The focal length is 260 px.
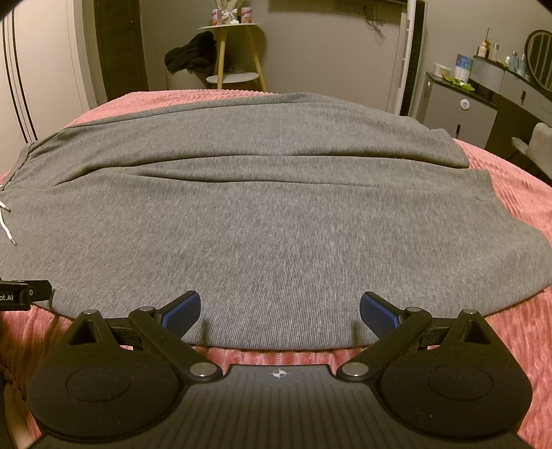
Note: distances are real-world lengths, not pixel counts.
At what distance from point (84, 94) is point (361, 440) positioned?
5.820 feet

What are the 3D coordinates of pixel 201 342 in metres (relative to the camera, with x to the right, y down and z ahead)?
(-0.059, 0.079, 0.167)

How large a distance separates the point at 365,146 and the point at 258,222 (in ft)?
0.683

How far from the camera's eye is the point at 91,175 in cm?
30.1

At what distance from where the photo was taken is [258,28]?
57.77 inches

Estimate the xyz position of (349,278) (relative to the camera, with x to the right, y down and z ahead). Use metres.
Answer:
(0.055, 0.038, 0.207)

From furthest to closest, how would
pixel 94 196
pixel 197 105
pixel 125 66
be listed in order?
1. pixel 125 66
2. pixel 197 105
3. pixel 94 196

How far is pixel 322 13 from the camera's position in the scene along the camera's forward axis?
4.146ft

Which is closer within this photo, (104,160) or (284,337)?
(284,337)

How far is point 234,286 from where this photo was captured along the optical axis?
202 millimetres

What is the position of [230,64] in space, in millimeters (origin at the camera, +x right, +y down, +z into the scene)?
(-412, -1322, 1661)

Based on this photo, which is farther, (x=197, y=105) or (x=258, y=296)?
(x=197, y=105)

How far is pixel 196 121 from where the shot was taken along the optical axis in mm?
433

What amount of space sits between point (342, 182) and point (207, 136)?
23.2 centimetres

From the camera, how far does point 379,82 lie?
58.46 inches

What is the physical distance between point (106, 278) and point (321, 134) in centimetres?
35.1

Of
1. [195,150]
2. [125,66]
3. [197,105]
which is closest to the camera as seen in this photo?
[195,150]

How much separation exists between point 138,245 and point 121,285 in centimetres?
4.8

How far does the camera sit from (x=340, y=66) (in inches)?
59.21

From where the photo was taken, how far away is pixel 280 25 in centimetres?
140.8

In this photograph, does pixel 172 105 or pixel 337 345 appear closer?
pixel 337 345

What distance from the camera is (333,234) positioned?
24.1 centimetres

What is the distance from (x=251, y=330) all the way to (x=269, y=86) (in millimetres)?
2018
